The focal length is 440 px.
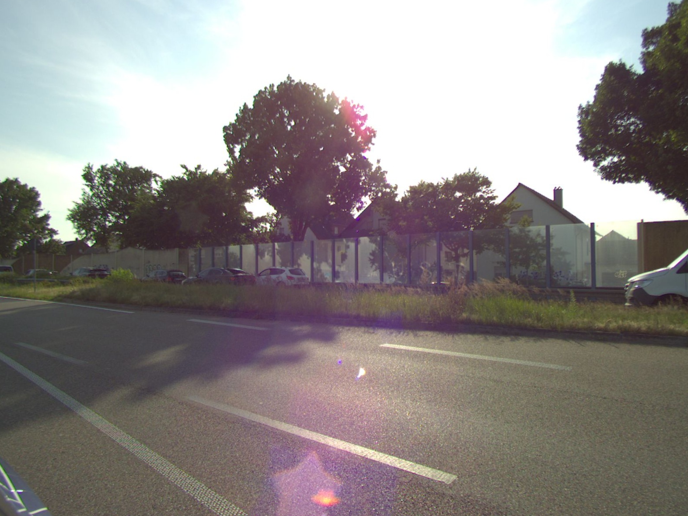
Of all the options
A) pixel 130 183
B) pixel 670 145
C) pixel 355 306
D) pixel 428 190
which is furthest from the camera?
pixel 130 183

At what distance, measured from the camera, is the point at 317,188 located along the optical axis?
3200 cm

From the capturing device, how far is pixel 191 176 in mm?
49623

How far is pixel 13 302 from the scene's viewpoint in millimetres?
17882

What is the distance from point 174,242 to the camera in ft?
158

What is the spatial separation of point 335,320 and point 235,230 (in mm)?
37562

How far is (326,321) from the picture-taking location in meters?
10.4

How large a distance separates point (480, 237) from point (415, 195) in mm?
5349

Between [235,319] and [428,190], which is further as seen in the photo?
[428,190]

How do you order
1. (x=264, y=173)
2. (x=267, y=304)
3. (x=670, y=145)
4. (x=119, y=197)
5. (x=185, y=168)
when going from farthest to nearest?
(x=119, y=197), (x=185, y=168), (x=264, y=173), (x=670, y=145), (x=267, y=304)

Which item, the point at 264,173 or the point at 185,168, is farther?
the point at 185,168

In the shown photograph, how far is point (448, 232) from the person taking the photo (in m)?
27.2

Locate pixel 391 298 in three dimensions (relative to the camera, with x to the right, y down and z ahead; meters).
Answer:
(1.24, 1.02, 11.34)

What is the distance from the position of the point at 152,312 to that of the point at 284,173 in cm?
2542

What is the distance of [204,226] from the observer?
4301 cm

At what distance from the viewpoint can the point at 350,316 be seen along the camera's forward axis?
407 inches

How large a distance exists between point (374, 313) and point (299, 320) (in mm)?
1904

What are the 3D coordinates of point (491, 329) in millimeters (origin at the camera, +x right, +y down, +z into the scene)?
(2957, 1394, 8689)

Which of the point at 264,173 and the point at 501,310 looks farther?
the point at 264,173

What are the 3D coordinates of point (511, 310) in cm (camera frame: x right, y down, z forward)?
(350, 106, 910)

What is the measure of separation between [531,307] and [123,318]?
404 inches

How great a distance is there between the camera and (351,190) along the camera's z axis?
3558 centimetres

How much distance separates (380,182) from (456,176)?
7.39 metres
